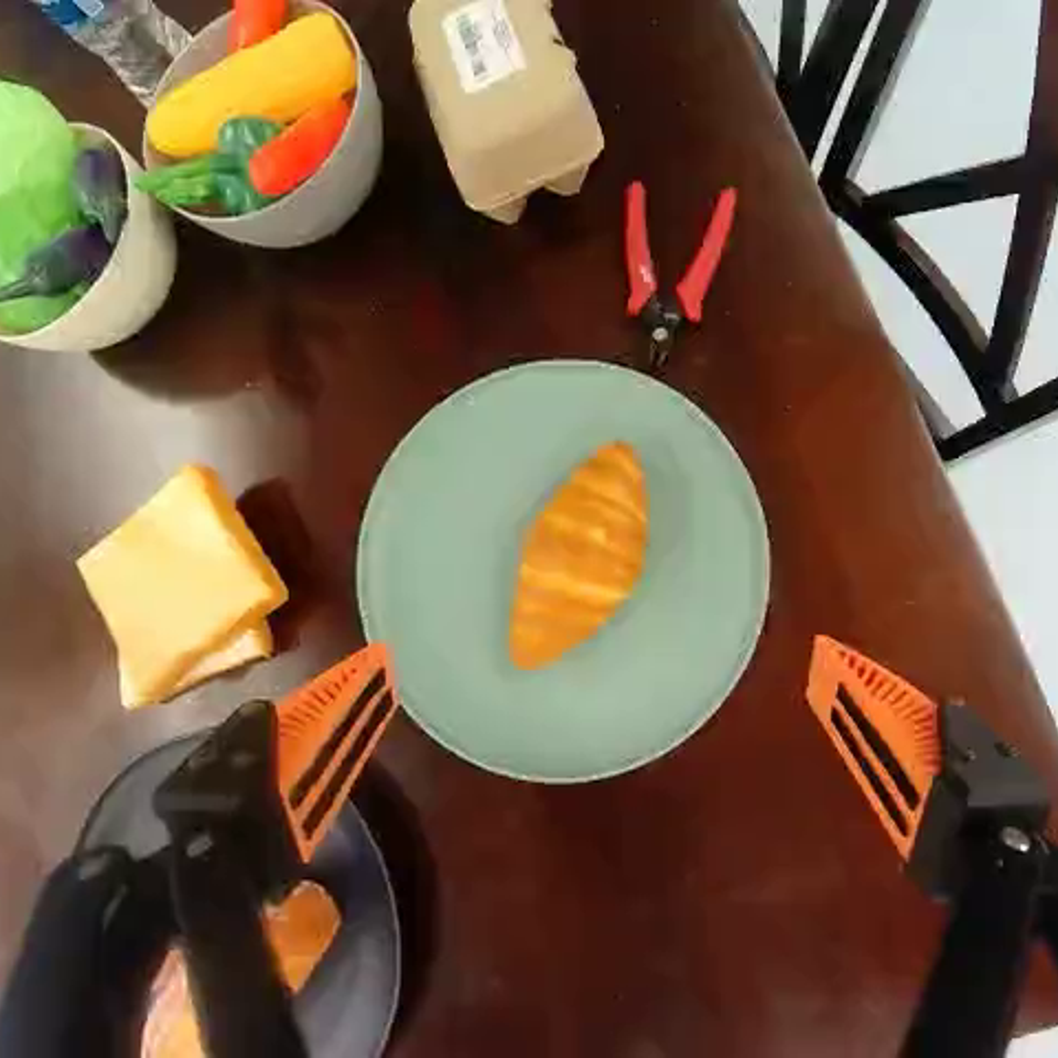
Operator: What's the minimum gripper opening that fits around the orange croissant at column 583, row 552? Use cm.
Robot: ~6.6cm
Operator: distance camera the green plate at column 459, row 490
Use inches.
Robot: ~13.5in
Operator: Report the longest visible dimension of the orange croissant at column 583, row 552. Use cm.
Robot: ~11.6cm
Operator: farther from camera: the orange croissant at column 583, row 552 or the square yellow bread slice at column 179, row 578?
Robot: the square yellow bread slice
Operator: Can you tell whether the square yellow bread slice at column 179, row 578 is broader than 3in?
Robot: yes
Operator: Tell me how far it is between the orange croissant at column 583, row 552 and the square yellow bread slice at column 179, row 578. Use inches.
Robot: ~10.5in
